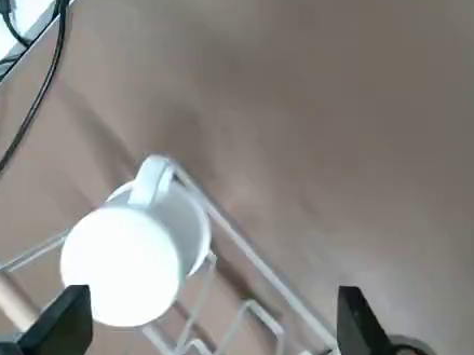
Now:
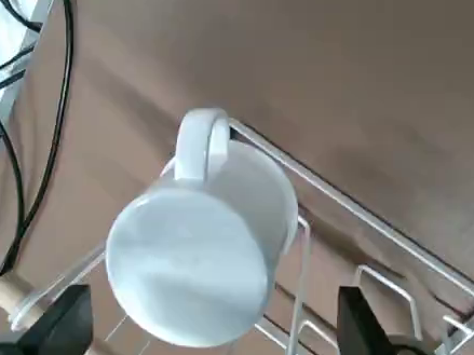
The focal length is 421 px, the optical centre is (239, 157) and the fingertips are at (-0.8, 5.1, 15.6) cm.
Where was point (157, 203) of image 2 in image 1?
[114, 218]
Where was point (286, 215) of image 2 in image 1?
[199, 246]
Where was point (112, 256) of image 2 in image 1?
[68, 248]
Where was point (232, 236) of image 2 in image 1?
[160, 251]
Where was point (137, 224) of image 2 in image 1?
[96, 230]
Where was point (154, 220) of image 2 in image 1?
[109, 229]
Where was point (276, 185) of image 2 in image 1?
[197, 221]
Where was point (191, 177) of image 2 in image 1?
[141, 203]
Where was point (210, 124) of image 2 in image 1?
[163, 168]
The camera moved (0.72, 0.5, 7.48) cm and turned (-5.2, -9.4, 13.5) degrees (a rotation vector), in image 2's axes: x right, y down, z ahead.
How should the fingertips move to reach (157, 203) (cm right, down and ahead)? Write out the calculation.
Match in image 1: (114, 218)
Lens distortion: small
Without the rotation = (114, 218) rotated by (5.2, 9.4, -13.5) degrees = (199, 197)
Parallax in x = 199 - 157 = 42 px
Pixels from centre = 199 - 239 = -40 px
Depth = (focal length * move right - pixels from centre * move ahead) / parallax = (421 * 0.72 - (-40) * 7.48) / 42 = (303.12 - (-299.2)) / 42 = 602.32 / 42 = 14.3 cm
Right of the camera = (x - centre x) * depth / focal length = (157 - 239) * 14.3 / 421 = -2.8 cm
Down from the camera = (y - centre y) * depth / focal length = (203 - 157) * 14.3 / 421 = 1.6 cm
From the fingertips = (right, down, depth) - fingertips = (-2.8, 1.6, 14.3) - (-0.8, 5.1, 15.6) = (-2.0, -3.5, -1.3) cm
Between the fingers? no
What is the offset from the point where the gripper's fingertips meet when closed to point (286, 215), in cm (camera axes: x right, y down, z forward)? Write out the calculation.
Match in image 1: (199, 246)
Lens distortion: small
Without the rotation = (199, 246) rotated by (5.2, 9.4, -13.5) degrees = (285, 206)
Parallax in y = 206 - 215 = -9 px, too small to triangulate
Depth by eye: about 19.0 cm
Right of the camera = (x - centre x) * depth / focal length = (286 - 239) * 19.0 / 421 = 2.1 cm
Down from the camera = (y - centre y) * depth / focal length = (215 - 157) * 19.0 / 421 = 2.6 cm
From the fingertips = (right, down, depth) - fingertips = (2.1, 2.6, 19.0) - (-0.8, 5.1, 15.6) = (2.9, -2.5, 3.4) cm
Between the fingers? no
